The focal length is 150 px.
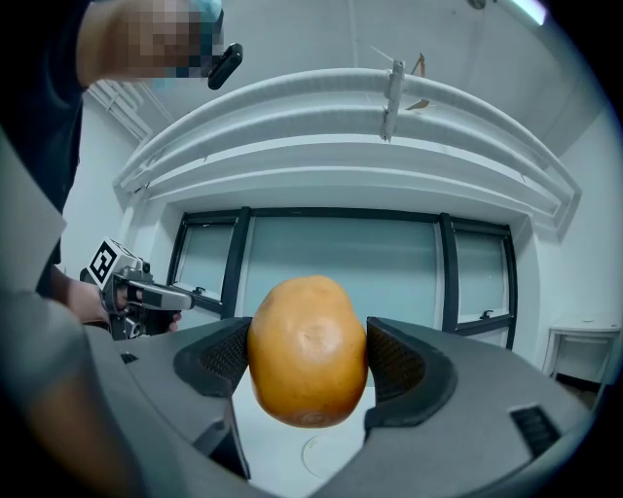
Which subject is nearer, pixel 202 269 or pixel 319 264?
pixel 319 264

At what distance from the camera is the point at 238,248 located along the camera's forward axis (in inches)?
46.77

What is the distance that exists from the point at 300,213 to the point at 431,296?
1.24 metres

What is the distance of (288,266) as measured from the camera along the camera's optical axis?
45.60 inches

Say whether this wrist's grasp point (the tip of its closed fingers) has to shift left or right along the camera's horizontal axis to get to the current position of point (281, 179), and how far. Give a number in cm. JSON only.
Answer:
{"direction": "left", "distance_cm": 19.7}

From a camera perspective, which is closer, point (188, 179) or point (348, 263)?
point (348, 263)

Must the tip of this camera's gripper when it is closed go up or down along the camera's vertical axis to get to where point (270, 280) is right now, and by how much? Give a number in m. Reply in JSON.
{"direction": "down", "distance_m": 0.220}

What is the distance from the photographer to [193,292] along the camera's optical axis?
120.5 cm

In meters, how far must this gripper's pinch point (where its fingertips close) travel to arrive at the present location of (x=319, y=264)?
1.02

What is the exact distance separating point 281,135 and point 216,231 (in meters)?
1.13

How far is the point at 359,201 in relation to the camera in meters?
1.04

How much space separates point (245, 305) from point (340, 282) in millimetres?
803

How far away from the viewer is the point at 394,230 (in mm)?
1085

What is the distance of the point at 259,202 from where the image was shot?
3.908 feet

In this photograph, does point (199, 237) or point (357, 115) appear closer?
point (357, 115)

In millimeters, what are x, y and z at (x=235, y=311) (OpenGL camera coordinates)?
(-648, -556, -1122)

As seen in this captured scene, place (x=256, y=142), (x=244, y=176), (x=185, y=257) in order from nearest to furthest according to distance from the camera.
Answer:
(x=256, y=142) < (x=244, y=176) < (x=185, y=257)

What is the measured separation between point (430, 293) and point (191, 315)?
2154 mm

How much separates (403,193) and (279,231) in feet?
3.25

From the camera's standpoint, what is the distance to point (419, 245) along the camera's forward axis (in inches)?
40.05

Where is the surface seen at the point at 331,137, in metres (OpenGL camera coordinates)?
(0.130, 0.689, -0.799)

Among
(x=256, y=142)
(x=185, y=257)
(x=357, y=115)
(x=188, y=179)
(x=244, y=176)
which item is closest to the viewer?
(x=357, y=115)

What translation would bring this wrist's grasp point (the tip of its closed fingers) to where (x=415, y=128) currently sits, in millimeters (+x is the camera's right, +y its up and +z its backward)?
(577, 700, -467)

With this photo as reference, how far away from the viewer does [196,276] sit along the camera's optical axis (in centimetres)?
129.0

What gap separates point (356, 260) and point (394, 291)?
1.206 feet

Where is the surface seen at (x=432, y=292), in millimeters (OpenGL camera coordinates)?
(928, -346, -909)

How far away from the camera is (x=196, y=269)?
1.31 meters
